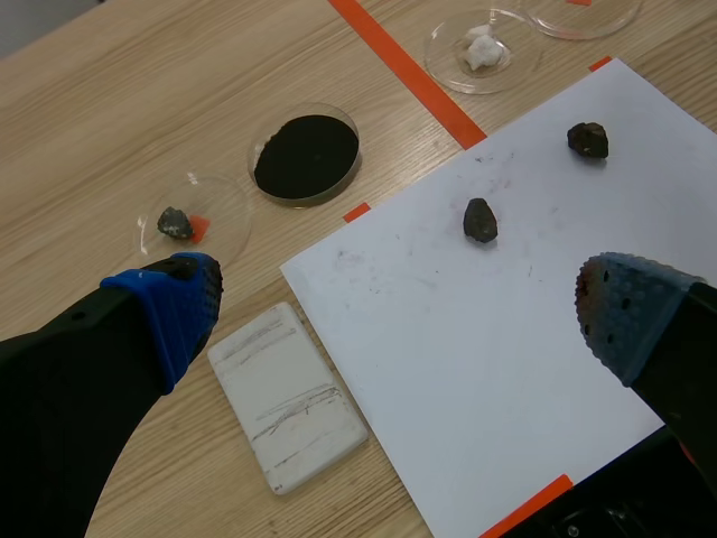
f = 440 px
### From this vantage point, how far off is the surface at x=635, y=49? Report lengths in cm. Number only.
33.0

### How far back from the lens is the surface at x=263, y=480? Report lengths in cm. Number only.
26.0

### For this image, is the surface at x=303, y=488 less than 33 centimeters away from the camera?
yes

### How far off is the surface at x=260, y=326 from whoever took this picture? Report lengths in cm. Number only.
28.3

